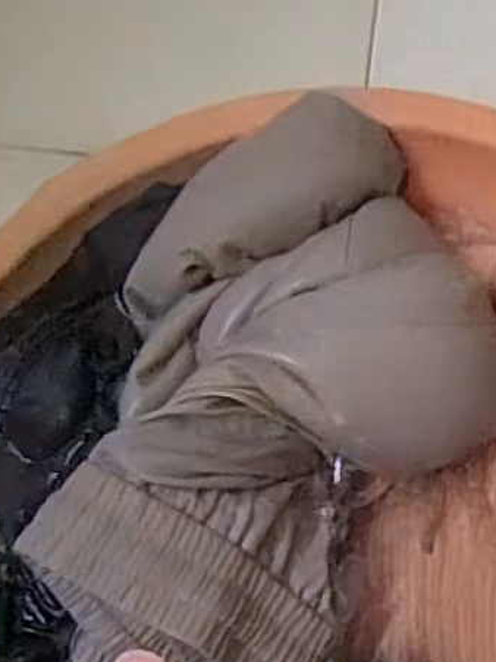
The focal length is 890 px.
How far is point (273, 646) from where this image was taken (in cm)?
41.6

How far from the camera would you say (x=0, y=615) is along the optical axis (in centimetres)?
43.3

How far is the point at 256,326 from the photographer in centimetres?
43.7

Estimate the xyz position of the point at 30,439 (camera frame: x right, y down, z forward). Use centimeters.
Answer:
(-11.2, 5.6, 45.9)

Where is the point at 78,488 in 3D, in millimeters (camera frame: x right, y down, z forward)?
(-79, 73, 414)

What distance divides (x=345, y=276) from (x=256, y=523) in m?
0.126

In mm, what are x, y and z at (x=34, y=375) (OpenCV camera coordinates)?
(-111, 23, 468)

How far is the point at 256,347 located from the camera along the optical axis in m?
0.429

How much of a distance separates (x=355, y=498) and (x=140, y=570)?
121 mm

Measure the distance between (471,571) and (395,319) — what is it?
0.147 metres

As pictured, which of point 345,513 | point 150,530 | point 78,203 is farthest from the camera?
point 78,203

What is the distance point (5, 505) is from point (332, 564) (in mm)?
169

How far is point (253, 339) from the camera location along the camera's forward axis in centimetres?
43.4

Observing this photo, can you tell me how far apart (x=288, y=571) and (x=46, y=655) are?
0.409ft

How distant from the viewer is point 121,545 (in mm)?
405

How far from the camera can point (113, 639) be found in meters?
0.424

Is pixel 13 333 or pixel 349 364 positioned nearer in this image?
pixel 349 364

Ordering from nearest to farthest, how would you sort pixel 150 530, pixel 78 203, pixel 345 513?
1. pixel 150 530
2. pixel 345 513
3. pixel 78 203

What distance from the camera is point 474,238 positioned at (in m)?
0.531

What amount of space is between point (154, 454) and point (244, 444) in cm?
4.6

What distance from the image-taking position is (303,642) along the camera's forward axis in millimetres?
424

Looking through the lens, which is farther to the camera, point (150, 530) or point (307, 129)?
point (307, 129)

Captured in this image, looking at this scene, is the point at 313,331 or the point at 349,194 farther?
the point at 349,194
